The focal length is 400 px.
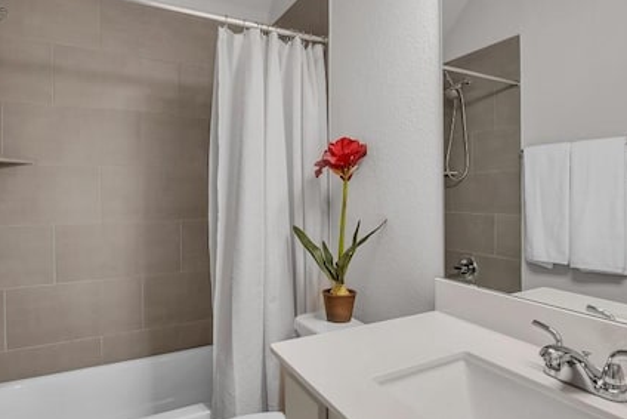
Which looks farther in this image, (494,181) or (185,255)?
(185,255)

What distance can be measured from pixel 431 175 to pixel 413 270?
318mm

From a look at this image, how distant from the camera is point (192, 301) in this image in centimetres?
229

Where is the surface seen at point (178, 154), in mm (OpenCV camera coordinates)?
(-739, -307, 2225)

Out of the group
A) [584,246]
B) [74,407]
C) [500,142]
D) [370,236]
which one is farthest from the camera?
[74,407]

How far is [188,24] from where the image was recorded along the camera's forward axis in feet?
7.22

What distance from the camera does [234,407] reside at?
5.24 feet

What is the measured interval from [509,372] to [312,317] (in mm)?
876

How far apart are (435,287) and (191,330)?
5.12 ft

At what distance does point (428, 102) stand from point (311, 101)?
636 mm

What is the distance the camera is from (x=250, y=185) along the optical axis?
5.15 ft

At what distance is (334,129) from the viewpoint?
1.73 meters

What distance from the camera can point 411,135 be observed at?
1.30m

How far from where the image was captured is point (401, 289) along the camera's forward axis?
138cm

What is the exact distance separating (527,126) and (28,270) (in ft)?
7.06

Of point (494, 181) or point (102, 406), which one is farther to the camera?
point (102, 406)

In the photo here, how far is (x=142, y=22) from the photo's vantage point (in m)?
2.10

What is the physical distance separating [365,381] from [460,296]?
1.61ft

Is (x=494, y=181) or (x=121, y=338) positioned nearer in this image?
(x=494, y=181)

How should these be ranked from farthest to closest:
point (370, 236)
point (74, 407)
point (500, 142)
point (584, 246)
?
point (74, 407), point (370, 236), point (500, 142), point (584, 246)

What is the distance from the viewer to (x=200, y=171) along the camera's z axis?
227 cm

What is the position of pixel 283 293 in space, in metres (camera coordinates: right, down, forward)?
(-0.12, 0.34, 1.67)

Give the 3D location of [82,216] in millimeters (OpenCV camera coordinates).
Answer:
(-1140, 30, 2038)
